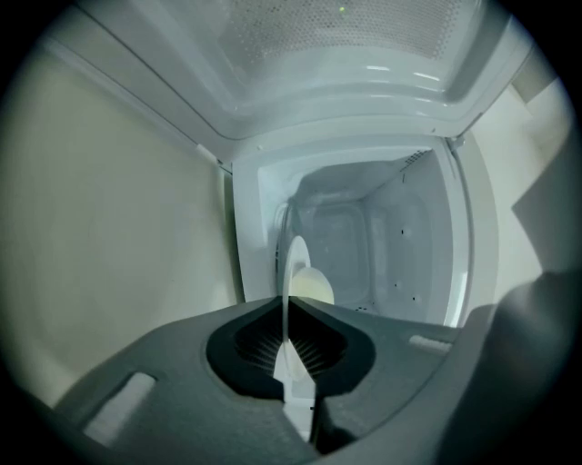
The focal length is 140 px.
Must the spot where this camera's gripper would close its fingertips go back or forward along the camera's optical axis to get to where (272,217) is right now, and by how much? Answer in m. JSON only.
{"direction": "forward", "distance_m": 0.033}

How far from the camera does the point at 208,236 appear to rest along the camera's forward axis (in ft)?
0.37

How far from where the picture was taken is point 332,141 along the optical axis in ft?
0.33

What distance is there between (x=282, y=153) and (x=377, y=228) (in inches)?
11.04

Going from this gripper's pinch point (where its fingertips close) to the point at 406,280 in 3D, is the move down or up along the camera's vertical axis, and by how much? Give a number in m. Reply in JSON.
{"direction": "down", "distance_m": 0.036}

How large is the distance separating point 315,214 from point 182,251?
1.098 feet

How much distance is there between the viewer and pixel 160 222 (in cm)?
7.0

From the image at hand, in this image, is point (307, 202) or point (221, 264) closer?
point (221, 264)

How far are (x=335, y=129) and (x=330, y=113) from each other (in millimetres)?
15

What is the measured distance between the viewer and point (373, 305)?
0.30m

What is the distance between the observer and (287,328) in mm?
98

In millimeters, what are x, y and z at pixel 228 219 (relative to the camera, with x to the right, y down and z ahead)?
(-65, -12, 141)

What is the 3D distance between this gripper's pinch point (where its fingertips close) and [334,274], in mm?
286

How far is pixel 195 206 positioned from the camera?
0.333 feet

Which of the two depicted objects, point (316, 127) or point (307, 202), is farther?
point (307, 202)

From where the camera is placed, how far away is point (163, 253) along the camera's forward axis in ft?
0.23

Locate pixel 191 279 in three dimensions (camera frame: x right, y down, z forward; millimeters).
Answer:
(-75, 38, 89)

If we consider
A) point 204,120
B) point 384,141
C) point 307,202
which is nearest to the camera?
point 204,120

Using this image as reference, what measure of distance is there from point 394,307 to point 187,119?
15.84 inches

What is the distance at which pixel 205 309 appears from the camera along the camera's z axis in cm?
9.7

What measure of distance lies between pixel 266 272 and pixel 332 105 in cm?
14.1

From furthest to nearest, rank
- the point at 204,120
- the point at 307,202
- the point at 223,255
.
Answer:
the point at 307,202
the point at 223,255
the point at 204,120

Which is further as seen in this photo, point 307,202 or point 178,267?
point 307,202

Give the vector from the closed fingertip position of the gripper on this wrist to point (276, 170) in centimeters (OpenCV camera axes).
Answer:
(-2.0, -11.4, 2.2)

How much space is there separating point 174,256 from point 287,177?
142 millimetres

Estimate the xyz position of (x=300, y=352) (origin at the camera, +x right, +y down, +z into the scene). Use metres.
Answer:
(0.009, 0.095, 0.085)

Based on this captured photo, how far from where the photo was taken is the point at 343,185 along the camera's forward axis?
26.8 cm
